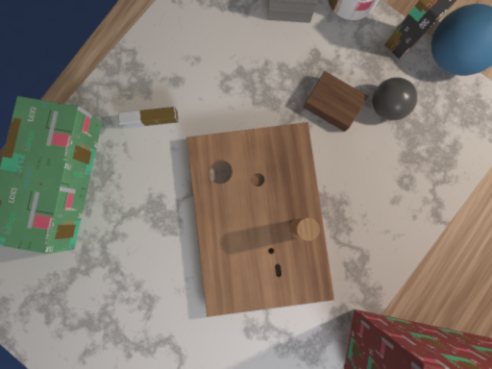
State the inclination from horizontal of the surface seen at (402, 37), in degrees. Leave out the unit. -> 90
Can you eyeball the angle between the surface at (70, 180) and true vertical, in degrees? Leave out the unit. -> 0
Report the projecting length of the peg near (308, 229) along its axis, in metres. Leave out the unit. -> 0.057
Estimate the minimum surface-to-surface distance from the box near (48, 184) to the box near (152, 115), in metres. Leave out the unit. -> 0.023
